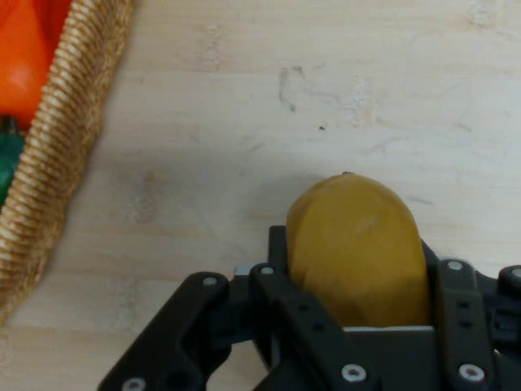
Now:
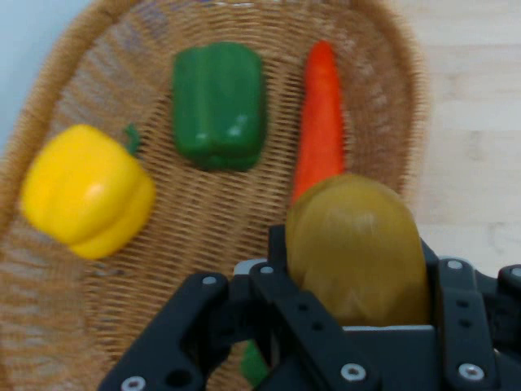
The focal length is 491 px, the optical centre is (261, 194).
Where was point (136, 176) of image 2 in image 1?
out of view
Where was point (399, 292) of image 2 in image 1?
moved
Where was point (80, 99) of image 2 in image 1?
out of view
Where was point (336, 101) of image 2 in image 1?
out of view
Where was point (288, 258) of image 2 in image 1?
moved
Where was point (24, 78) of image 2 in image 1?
out of view
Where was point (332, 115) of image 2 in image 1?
out of view
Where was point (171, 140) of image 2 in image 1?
out of view
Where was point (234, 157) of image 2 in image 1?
out of view
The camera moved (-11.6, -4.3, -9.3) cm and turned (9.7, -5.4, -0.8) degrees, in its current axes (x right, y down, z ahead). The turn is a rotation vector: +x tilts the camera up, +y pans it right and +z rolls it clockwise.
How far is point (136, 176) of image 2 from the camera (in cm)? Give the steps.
In image 1: out of view, so can't triangulate
Estimated depth: about 31.0 cm
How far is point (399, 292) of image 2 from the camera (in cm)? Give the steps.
In image 1: it moved, so can't triangulate
Estimated depth: about 14.3 cm
